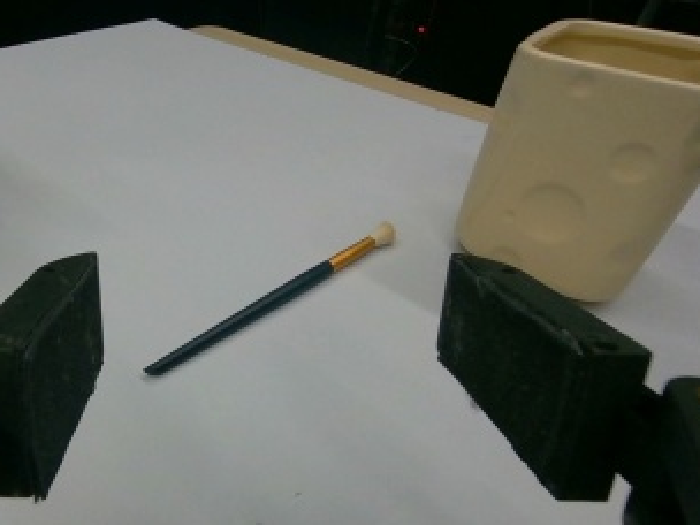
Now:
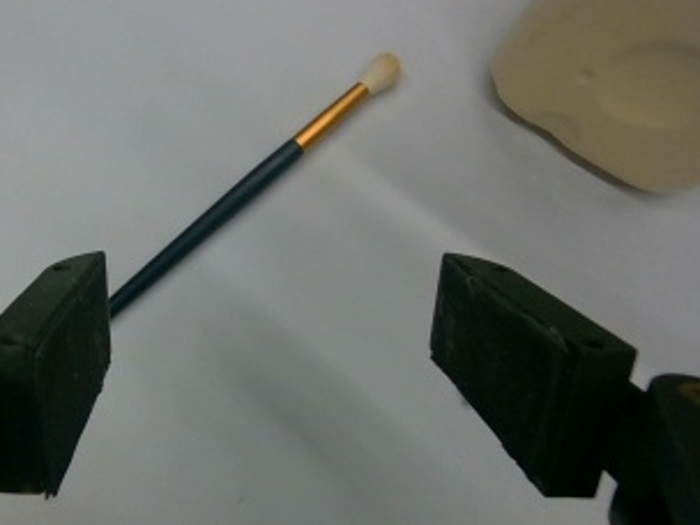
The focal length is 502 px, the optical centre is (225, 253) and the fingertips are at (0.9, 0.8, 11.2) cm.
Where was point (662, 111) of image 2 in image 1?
[561, 229]
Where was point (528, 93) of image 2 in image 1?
[481, 237]
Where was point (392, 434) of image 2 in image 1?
[415, 444]
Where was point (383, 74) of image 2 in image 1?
[385, 233]
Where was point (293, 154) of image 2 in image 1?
[326, 269]
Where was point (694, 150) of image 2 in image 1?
[592, 254]
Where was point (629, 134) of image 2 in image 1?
[551, 251]
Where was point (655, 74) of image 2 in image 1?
[547, 205]
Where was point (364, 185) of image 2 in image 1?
[378, 293]
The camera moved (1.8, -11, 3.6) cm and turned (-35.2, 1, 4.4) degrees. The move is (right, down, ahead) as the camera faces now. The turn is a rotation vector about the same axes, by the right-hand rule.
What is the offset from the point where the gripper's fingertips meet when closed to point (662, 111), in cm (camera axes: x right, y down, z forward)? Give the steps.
Match in image 1: (561, 229)
Lens distortion: small
Corrected for the turn = (561, 229) rotated by (35.2, -1, -4.4) degrees = (625, -173)
Parallax in y = -173 - 111 = -284 px
Pixels from centre = -173 - 253 = -426 px
Depth = (focal length * move down - pixels from centre * move ahead) / parallax = (502 * (-11) - (-426) * 3.6) / (-284) = (-5522 - (-1533.6)) / (-284) = -3988.4 / (-284) = 14.0 cm
Right of the camera = (x - centre x) * depth / focal length = (662 - 225) * 14.0 / 502 = 12.2 cm
Down from the camera = (y - centre y) * depth / focal length = (111 - 253) * 14.0 / 502 = -4.0 cm
From the fingertips = (right, down, depth) - fingertips = (12.2, -4.0, 14.0) - (0.9, 0.8, 11.2) = (11.3, -4.8, 2.8) cm
Between the fingers? no
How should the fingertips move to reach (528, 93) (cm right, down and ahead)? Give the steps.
Match in image 1: (481, 237)
Lens distortion: small
Corrected for the turn = (481, 237) rotated by (35.2, -1, -4.4) degrees = (520, -151)
Parallax in y = -151 - 93 = -244 px
Pixels from centre = -151 - 253 = -404 px
Depth = (focal length * move down - pixels from centre * move ahead) / parallax = (502 * (-11) - (-404) * 3.6) / (-244) = (-5522 - (-1454.4)) / (-244) = -4067.6 / (-244) = 16.7 cm
Right of the camera = (x - centre x) * depth / focal length = (528 - 225) * 16.7 / 502 = 10.1 cm
Down from the camera = (y - centre y) * depth / focal length = (93 - 253) * 16.7 / 502 = -5.3 cm
From the fingertips = (right, down, depth) - fingertips = (10.1, -5.3, 16.7) - (0.9, 0.8, 11.2) = (9.2, -6.1, 5.5) cm
Between the fingers? no
